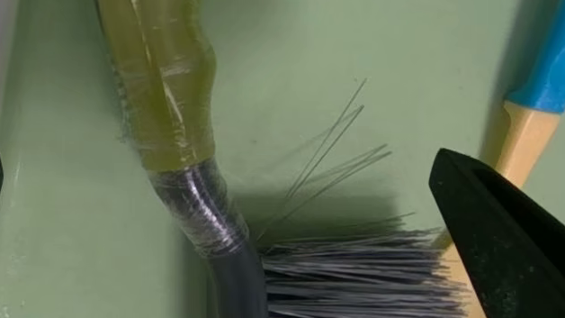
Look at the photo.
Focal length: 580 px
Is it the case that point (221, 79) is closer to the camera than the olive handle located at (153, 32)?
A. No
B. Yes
A. No
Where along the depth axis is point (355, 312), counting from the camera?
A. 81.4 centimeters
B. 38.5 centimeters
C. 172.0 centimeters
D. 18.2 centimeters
D. 18.2 centimeters
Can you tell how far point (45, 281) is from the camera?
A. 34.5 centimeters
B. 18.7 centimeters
B. 18.7 centimeters
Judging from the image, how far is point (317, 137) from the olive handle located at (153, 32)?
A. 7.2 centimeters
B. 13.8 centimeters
A. 7.2 centimeters
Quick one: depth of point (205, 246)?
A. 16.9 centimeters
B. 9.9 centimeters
A. 16.9 centimeters
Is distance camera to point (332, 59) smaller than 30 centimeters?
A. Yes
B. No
A. Yes
